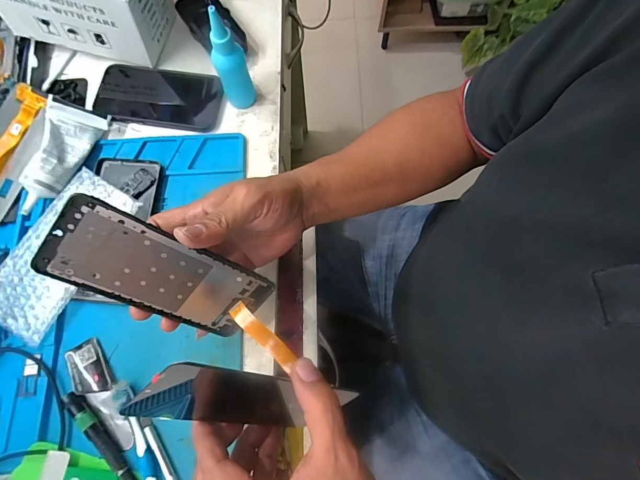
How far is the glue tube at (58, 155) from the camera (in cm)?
40.2
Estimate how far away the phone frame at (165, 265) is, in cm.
28.3
